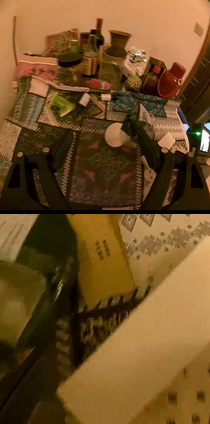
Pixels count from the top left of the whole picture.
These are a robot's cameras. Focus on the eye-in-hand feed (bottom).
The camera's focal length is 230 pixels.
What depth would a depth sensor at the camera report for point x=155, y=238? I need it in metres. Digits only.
0.172
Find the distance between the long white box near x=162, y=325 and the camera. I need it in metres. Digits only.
0.142
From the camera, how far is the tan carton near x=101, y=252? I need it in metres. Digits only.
0.159
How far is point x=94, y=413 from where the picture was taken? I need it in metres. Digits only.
0.143
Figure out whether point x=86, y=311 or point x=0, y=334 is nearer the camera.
point x=0, y=334
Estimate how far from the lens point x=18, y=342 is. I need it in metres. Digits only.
0.129
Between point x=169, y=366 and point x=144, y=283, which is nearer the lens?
point x=169, y=366
